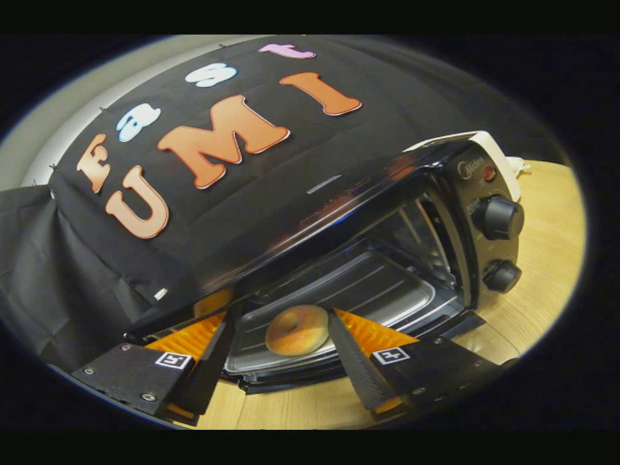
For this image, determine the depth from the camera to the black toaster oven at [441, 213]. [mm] Roughly 96 millimetres.
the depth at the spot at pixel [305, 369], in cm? About 16.4 centimetres.
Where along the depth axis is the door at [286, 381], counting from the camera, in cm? About 17.3 centimetres.
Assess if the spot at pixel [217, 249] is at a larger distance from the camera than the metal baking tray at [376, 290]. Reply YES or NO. YES.
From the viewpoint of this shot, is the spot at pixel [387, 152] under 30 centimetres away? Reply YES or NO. NO.
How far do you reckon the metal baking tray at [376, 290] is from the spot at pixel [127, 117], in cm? It's about 95.9 centimetres.
